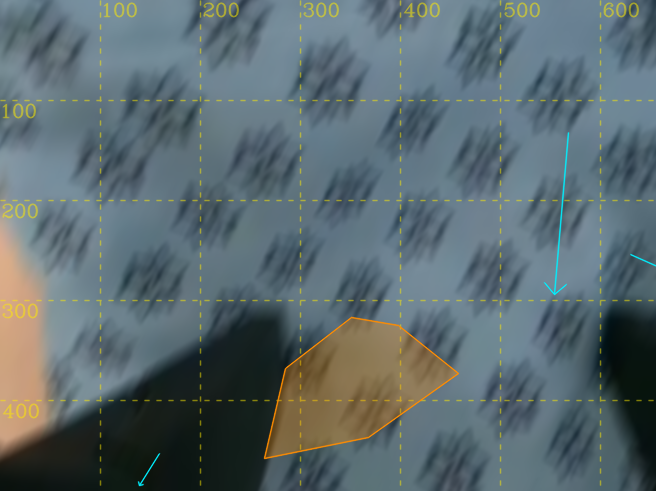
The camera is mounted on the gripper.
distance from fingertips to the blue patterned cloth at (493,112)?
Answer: 4.1 centimeters.
